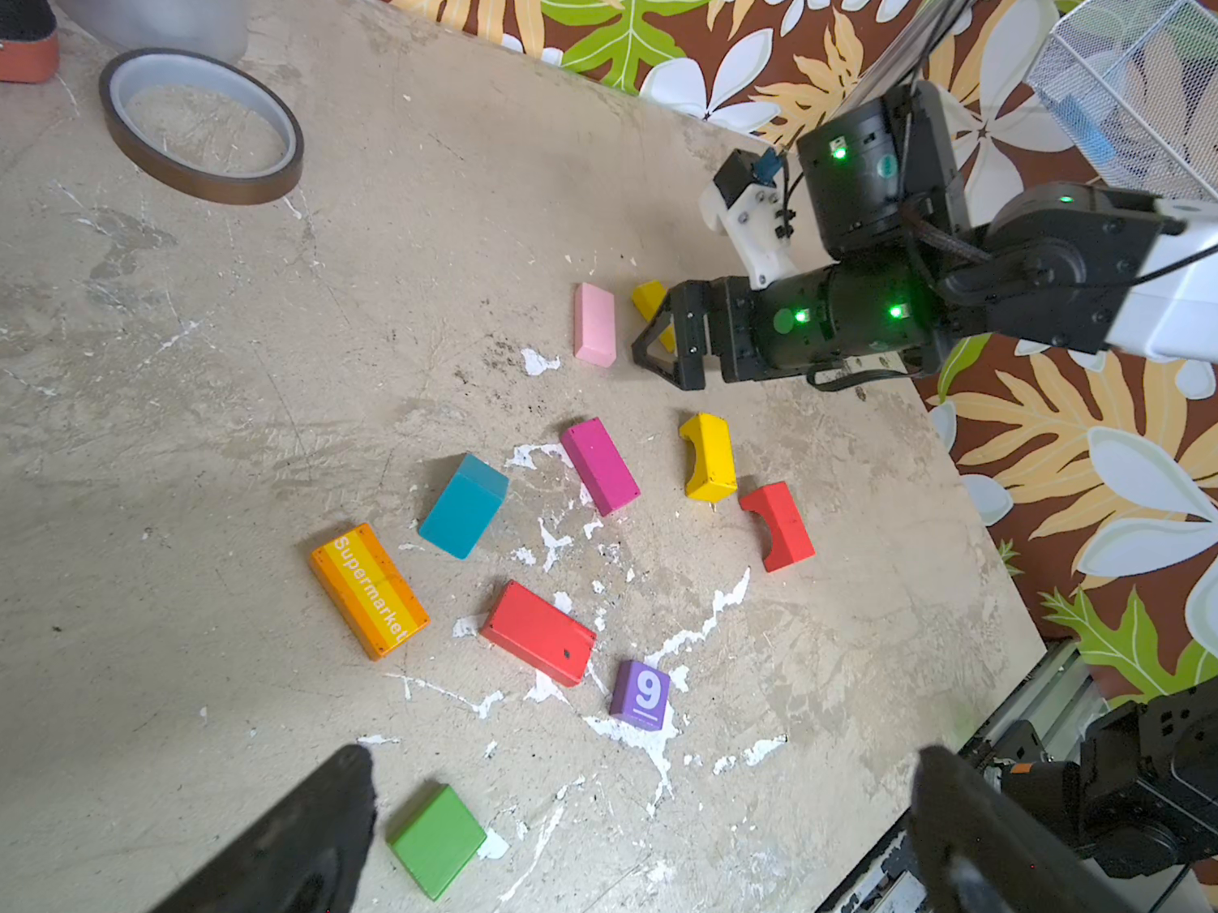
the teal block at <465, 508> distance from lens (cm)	30.2
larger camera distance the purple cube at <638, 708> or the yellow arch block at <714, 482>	yellow arch block
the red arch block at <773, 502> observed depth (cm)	42.9
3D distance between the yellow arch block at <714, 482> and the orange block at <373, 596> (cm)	23.5
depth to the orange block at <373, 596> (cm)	26.3
